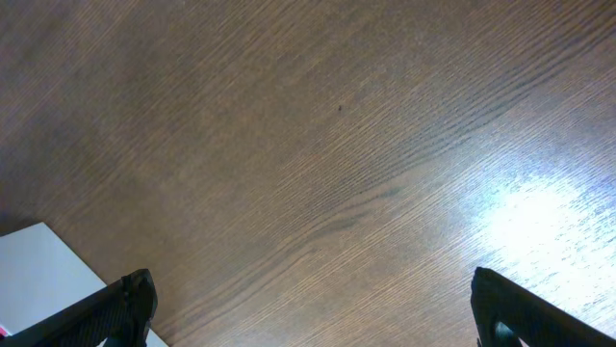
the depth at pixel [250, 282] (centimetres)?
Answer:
About 31.3 cm
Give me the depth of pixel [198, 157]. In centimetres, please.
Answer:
About 29.4 cm
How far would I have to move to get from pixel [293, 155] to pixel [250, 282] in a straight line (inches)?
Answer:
About 5.4 in
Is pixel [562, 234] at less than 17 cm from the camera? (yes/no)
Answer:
No
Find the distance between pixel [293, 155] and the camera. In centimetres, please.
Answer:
About 28.7 cm
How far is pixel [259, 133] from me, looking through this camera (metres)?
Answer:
About 0.286 m
